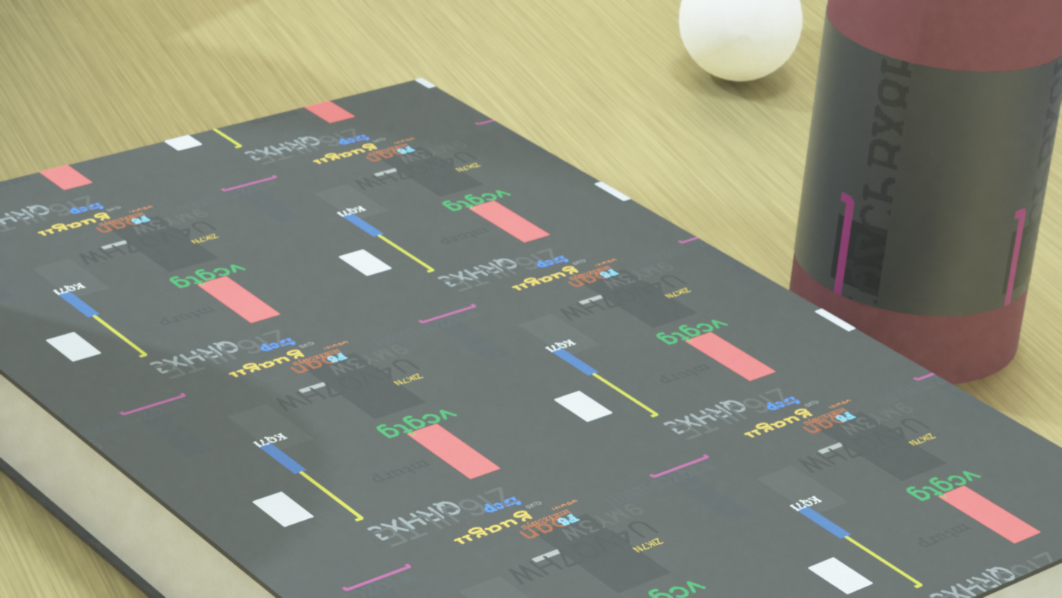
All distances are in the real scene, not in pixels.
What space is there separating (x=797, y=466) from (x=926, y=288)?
0.07m

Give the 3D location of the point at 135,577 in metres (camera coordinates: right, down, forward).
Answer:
(-0.064, 0.045, 0.482)

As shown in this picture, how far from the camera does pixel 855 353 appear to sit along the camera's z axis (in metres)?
0.53

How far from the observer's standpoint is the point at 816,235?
56.3cm

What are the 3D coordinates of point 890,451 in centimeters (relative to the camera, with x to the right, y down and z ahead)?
(6.1, 2.6, 49.9)

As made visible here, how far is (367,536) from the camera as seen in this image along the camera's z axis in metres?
0.46

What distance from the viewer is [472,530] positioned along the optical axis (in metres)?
0.47

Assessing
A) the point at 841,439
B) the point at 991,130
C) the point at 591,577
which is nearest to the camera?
the point at 591,577

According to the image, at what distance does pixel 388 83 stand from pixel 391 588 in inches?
9.45

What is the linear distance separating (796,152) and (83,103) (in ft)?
0.52

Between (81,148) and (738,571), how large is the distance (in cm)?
22.2

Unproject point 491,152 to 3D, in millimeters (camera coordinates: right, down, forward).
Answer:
(-8, -30, 594)

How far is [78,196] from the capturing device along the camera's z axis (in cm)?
56.1

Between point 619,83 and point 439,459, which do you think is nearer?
point 439,459

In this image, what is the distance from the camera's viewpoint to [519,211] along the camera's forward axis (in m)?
0.57

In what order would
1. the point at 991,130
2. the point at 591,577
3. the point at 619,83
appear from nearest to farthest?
1. the point at 591,577
2. the point at 991,130
3. the point at 619,83

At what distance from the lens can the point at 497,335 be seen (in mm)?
525

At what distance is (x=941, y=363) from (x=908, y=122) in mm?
50

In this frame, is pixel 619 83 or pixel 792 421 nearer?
pixel 792 421

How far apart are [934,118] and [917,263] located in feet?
0.10

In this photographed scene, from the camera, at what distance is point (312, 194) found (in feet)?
1.87

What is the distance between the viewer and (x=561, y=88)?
2.219 feet

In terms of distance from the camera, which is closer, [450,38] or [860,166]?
[860,166]
